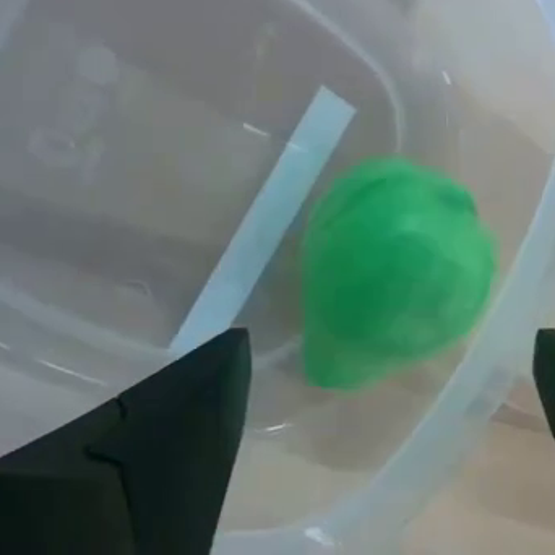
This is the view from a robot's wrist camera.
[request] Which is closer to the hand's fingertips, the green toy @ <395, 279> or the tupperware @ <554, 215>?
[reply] The green toy
